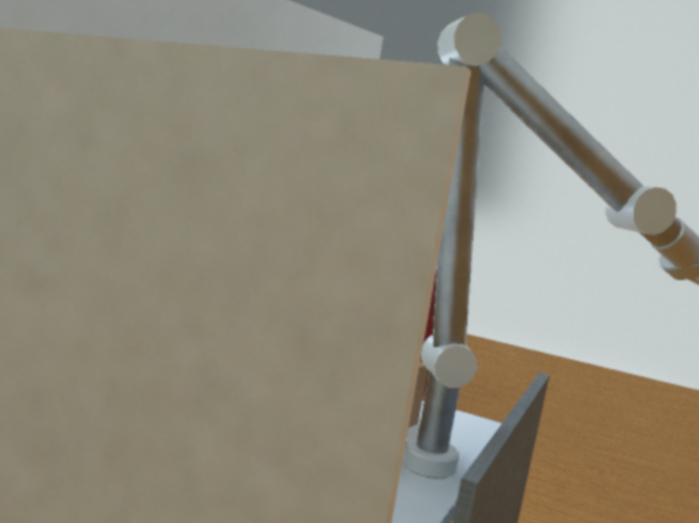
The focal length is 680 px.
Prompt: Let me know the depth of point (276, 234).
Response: Approx. 65.6 centimetres

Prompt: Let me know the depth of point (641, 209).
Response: Approx. 97.5 centimetres

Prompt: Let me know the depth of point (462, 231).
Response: Approx. 101.4 centimetres

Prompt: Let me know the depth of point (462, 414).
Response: Approx. 137.1 centimetres

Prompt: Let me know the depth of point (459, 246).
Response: Approx. 101.7 centimetres

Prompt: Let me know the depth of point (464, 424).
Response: Approx. 131.5 centimetres

